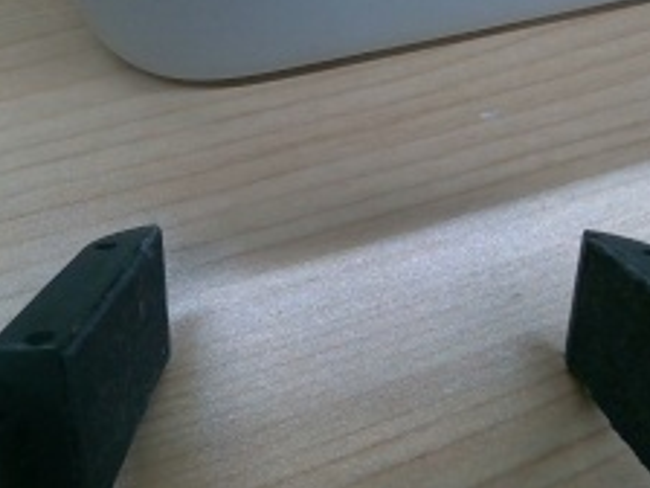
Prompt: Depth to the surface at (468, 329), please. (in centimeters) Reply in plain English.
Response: The z-distance from the camera to the surface at (468, 329) is 11.0 cm.

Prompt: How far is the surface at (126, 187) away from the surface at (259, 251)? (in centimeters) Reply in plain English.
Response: Going straight from the surface at (126, 187) to the surface at (259, 251) covers 3.0 cm.

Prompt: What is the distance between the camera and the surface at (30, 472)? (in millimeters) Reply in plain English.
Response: The distance between the lens and the surface at (30, 472) is 66 mm.

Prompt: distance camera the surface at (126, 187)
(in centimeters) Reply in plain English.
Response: The depth of the surface at (126, 187) is 12.3 cm.

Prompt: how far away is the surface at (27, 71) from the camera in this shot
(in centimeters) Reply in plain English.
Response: The z-distance from the camera to the surface at (27, 71) is 13.7 cm.

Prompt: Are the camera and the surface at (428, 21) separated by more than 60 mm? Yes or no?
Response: Yes.

